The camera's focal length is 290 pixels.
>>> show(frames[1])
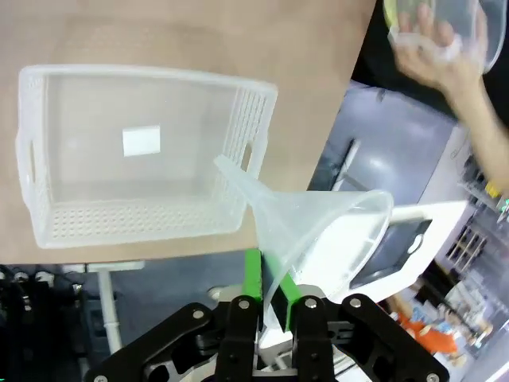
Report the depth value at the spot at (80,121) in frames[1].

The spot at (80,121) in frames[1] sits about 305 millimeters away.

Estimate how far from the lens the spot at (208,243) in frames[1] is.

519 millimeters, roughly.

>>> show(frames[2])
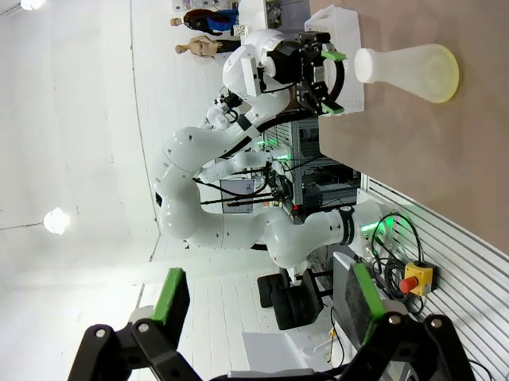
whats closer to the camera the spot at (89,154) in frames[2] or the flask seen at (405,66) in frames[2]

I'd say the flask seen at (405,66) in frames[2].

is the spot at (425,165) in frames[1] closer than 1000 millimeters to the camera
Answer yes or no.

No

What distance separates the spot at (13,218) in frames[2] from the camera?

Somewhere near 3547 millimeters.

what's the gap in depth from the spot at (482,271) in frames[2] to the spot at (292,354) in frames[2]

That's about 748 millimeters.

